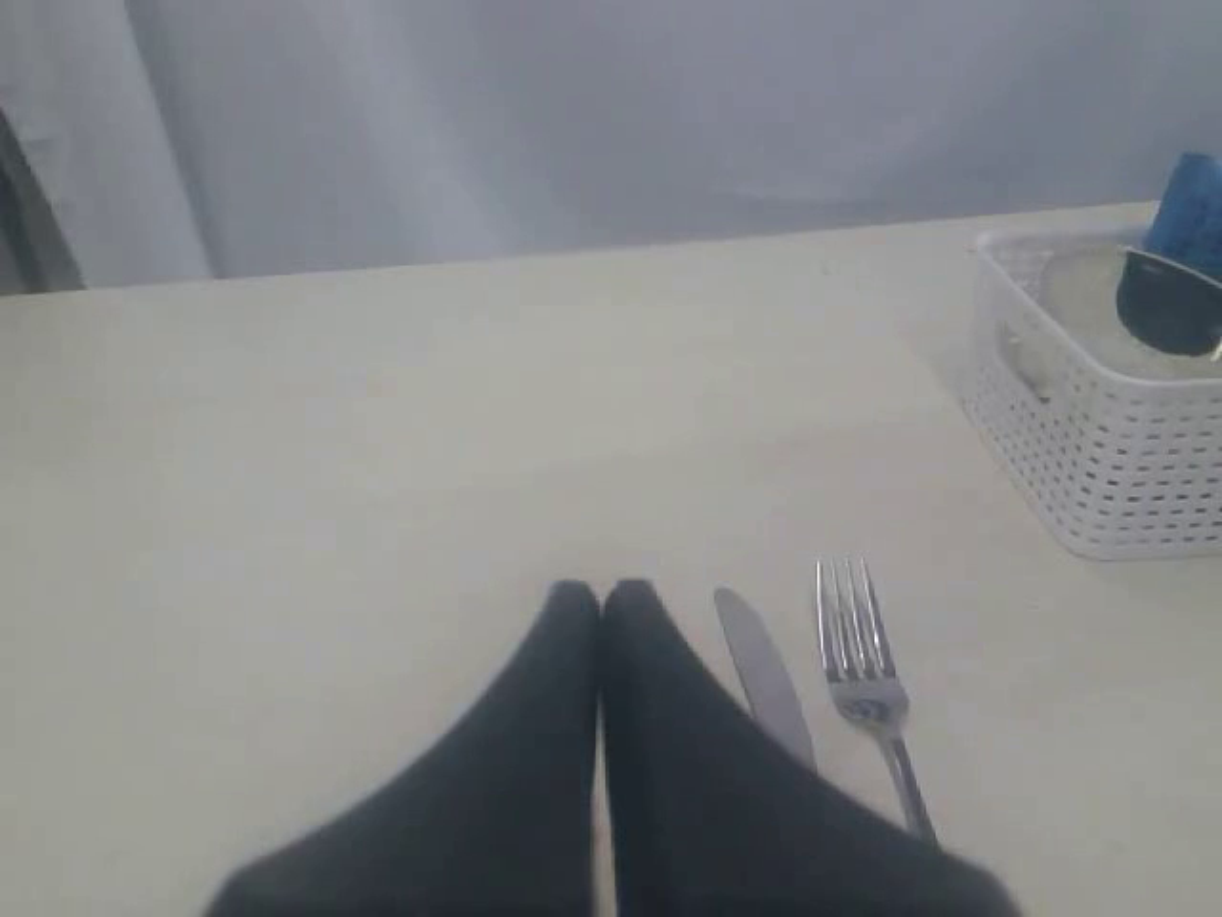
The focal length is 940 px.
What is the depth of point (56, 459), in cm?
48.6
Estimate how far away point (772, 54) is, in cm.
70.0
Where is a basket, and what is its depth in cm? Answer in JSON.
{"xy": [1114, 457], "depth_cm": 36.9}
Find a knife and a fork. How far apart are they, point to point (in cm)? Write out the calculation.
Knife: at (760, 669), depth ≈ 35.1 cm
Fork: at (854, 650), depth ≈ 35.8 cm
Gap across the image ≈ 3.7 cm
Depth gap = 35.8 - 35.1 = 0.7 cm
Total distance = sqrt(gap across the image^2 + depth gap^2) = sqrt(3.7^2 + 0.7^2) = 3.8 cm
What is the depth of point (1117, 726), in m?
0.33
